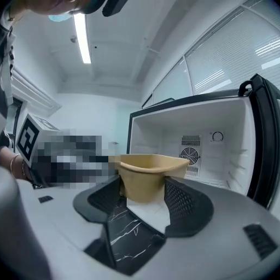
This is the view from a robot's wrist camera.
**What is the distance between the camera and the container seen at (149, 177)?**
8.7 cm

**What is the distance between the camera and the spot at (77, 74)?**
199.4 cm

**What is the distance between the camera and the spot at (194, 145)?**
34.5 cm

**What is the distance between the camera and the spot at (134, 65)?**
197.5 cm

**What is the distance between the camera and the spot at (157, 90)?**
159.5 cm

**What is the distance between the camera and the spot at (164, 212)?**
29.1 cm

